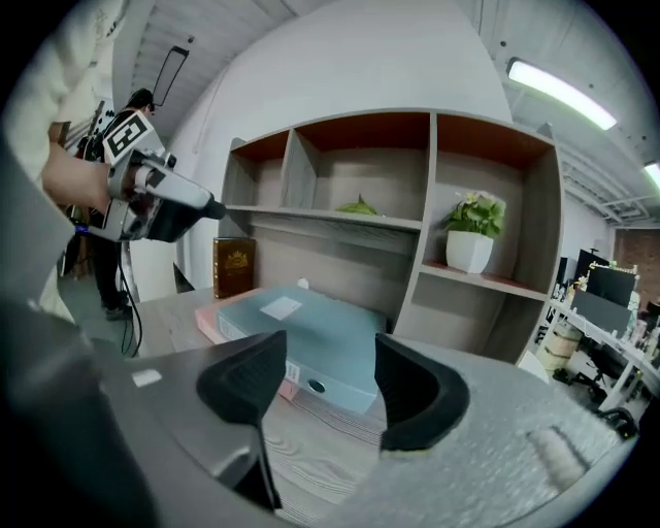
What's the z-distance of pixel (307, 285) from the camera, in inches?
19.6 in.
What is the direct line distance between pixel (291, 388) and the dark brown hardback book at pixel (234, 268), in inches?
18.4 in.
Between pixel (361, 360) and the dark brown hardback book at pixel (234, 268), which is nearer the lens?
Pixel (361, 360).
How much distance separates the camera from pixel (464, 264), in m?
0.218 m.
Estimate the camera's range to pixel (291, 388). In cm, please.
21.9 cm.
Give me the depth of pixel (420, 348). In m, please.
0.067 m.
